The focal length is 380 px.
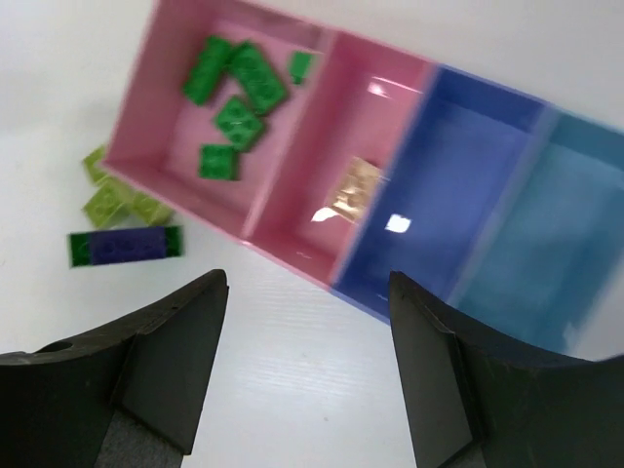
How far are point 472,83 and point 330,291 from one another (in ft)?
0.541

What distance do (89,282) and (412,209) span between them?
0.358 metres

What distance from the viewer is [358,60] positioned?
11.98 inches

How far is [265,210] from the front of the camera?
28.9 cm

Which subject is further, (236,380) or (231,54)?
(236,380)

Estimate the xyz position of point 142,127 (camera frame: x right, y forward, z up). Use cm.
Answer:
(-16.0, 34.1, 9.3)

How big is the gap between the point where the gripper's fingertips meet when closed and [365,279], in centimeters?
18.1

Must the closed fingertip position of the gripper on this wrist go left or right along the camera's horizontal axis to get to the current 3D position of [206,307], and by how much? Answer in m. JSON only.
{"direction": "left", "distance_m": 0.033}

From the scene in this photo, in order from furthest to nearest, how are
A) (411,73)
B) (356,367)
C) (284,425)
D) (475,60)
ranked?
1. (284,425)
2. (356,367)
3. (475,60)
4. (411,73)

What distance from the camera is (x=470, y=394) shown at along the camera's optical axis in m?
0.069

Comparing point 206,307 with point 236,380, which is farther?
point 236,380

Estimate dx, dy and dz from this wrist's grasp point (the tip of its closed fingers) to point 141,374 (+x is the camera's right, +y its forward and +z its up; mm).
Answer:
(-34, -66, -13)

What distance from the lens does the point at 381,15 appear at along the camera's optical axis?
31.9 centimetres

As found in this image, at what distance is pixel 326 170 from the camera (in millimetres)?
336

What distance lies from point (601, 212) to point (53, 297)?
54.6cm

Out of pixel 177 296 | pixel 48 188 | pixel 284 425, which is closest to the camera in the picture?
pixel 177 296

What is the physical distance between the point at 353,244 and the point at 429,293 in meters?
0.147

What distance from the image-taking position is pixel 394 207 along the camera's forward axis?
0.320 m

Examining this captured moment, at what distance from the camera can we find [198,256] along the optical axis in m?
0.379

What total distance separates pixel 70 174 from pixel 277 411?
340mm

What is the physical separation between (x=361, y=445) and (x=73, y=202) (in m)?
0.393

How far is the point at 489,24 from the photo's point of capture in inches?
11.64

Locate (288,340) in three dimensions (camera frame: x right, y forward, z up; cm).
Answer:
(-3.0, 35.6, -10.2)

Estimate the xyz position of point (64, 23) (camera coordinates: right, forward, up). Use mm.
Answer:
(-281, 416, 228)

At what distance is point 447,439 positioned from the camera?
0.082 meters

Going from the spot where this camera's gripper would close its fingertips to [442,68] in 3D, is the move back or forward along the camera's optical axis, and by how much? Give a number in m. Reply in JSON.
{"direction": "forward", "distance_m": 0.092}
